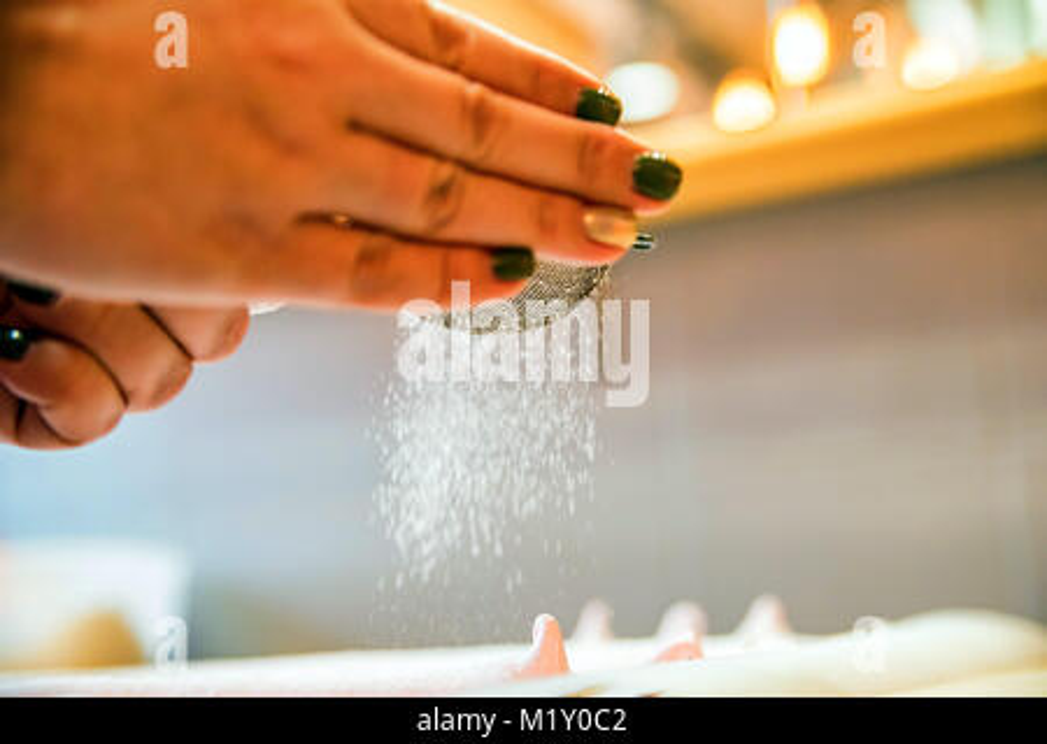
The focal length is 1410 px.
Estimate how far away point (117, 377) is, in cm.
37.5
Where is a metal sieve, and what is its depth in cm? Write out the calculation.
Pixel: (540, 294)
Edge pixels: (447, 326), (608, 270)
Apparent size = √((608 - 447)² + (326 - 270)²) = 170 px
Physical size ≈ 4.3 cm
Distance = focal length · physical size / apparent size = 1410 · 4.3 / 170 = 35.7 cm
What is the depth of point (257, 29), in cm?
27.1
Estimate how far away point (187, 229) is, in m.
0.27
